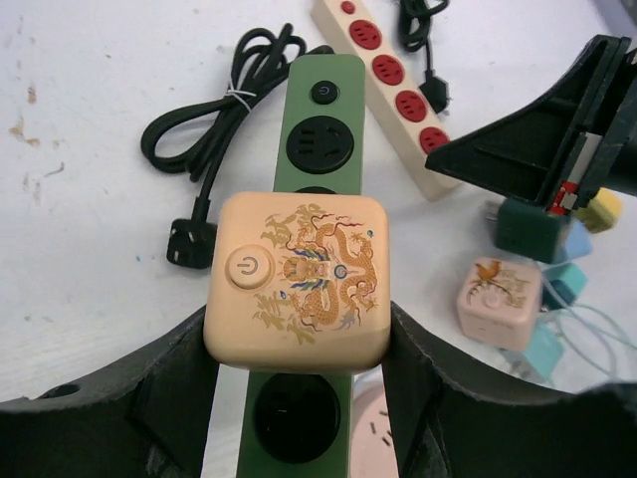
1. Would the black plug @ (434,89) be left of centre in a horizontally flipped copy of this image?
yes
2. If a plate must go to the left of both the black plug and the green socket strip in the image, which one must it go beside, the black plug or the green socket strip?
the green socket strip
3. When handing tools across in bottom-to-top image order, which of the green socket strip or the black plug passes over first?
the green socket strip
